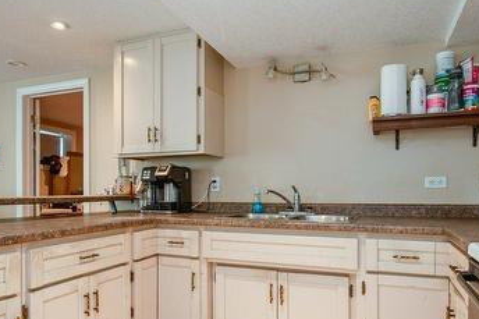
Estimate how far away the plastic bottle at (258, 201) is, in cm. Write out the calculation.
Edges: (258, 189), (257, 214)
Actual size ≈ 18.7 cm
Apparent size = √((258 − 257)² + (214 − 189)²) = 25 px
Focal length ≈ 340 px
Depth = focal length × actual size ÷ apparent size = 340 × 18.7 ÷ 25 = 254.3 cm
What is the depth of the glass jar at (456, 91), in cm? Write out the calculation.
Edges: (455, 68), (455, 110)
Actual size ≈ 24.2 cm
Apparent size = 110 − 68 = 42 px
Depth = focal length × actual size ÷ apparent size = 340 × 24.2 ÷ 42 = 195.9 cm
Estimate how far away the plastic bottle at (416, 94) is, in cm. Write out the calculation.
Edges: (418, 68), (417, 114)
Actual size ≈ 26.8 cm
Apparent size = √((418 − 417)² + (114 − 68)²) = 46 px
Depth = focal length × actual size ÷ apparent size = 340 × 26.8 ÷ 46 = 198.1 cm
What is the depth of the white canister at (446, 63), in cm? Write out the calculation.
Edges: (445, 50), (445, 73)
Actual size ≈ 13.8 cm
Apparent size = 73 − 50 = 23 px
Depth = focal length × actual size ÷ apparent size = 340 × 13.8 ÷ 23 = 204.0 cm
